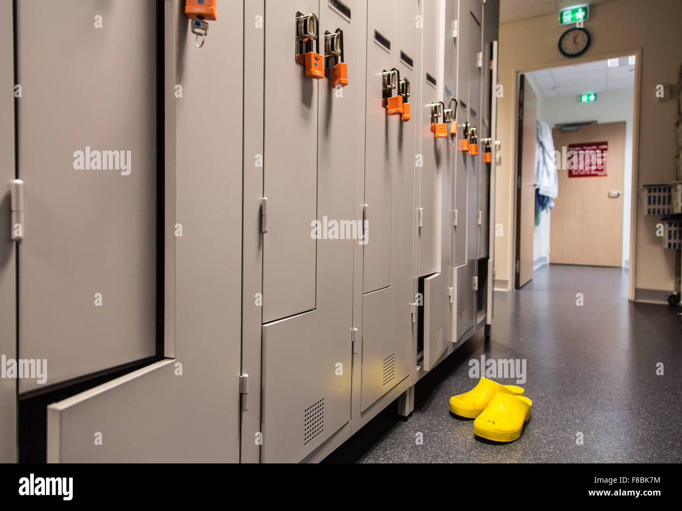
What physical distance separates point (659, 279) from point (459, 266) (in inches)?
131

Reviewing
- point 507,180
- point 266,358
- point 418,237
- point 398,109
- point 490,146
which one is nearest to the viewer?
point 266,358

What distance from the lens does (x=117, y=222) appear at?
2.40ft

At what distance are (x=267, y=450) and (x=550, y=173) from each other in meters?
6.66

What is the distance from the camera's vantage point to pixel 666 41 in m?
4.40

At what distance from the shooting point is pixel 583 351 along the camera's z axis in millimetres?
2849

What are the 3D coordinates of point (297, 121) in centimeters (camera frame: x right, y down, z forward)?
(-11, -34, 113)

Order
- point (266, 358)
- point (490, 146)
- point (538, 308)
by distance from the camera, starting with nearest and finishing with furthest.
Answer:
1. point (266, 358)
2. point (490, 146)
3. point (538, 308)

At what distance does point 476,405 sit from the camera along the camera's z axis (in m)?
1.87

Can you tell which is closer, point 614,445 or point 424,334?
point 614,445

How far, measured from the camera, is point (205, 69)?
84cm

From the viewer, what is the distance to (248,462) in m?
1.00

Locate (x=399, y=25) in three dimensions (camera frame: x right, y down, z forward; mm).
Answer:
(222, -874, 1688)

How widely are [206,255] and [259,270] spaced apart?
0.56ft

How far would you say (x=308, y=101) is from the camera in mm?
1175

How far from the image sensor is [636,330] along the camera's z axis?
11.1 feet

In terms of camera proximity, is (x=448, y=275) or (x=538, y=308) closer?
(x=448, y=275)

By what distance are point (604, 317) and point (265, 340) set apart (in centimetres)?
375

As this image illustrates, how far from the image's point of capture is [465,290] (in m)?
2.63

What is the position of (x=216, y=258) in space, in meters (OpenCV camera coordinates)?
(-0.25, 0.01, 0.89)

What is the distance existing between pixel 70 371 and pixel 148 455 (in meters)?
0.20

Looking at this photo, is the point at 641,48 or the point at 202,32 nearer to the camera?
the point at 202,32

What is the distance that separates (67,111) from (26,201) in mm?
149
